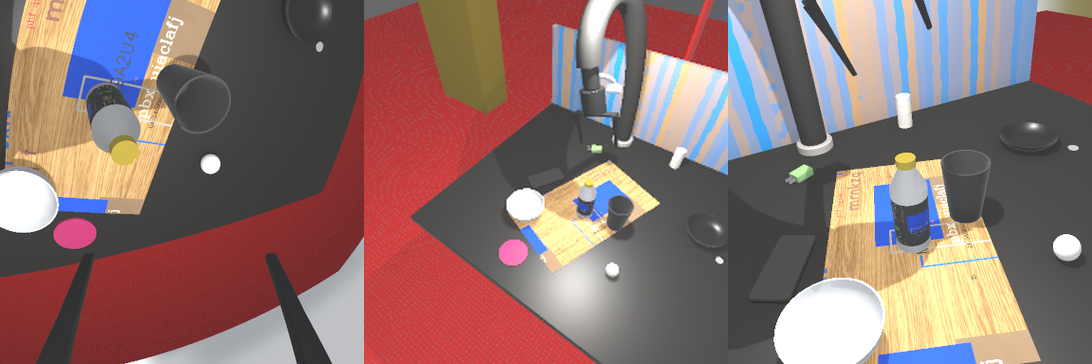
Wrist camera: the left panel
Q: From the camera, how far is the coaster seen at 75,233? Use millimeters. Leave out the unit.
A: 523
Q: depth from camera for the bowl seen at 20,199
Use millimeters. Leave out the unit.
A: 423
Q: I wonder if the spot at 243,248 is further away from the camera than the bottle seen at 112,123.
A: Yes
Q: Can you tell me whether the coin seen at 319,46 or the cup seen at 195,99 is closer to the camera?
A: cup
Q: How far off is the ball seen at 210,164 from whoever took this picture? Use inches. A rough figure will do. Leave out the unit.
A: 20
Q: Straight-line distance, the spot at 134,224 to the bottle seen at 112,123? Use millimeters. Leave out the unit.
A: 341
